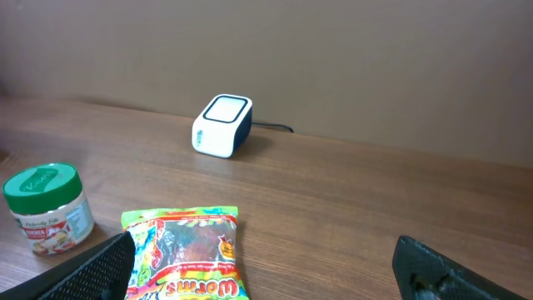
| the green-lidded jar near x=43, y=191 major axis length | 10 centimeters |
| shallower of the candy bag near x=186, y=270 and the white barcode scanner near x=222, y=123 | The candy bag |
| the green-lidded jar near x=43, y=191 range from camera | 27 centimeters |
